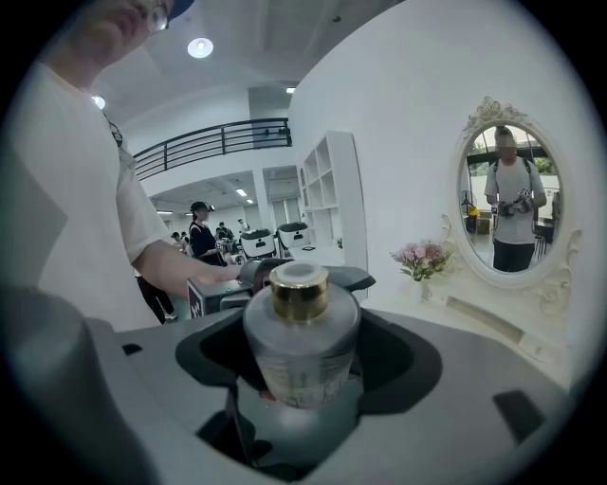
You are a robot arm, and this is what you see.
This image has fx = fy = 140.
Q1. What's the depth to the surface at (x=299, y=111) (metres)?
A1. 2.015m

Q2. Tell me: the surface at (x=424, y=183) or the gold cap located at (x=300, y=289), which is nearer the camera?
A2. The gold cap located at (x=300, y=289)

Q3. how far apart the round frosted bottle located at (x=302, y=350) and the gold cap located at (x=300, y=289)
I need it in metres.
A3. 0.028m

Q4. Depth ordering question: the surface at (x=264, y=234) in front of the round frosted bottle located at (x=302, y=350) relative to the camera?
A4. No

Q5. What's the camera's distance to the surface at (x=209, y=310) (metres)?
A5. 0.104m

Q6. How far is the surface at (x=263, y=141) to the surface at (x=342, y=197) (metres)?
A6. 2.900m

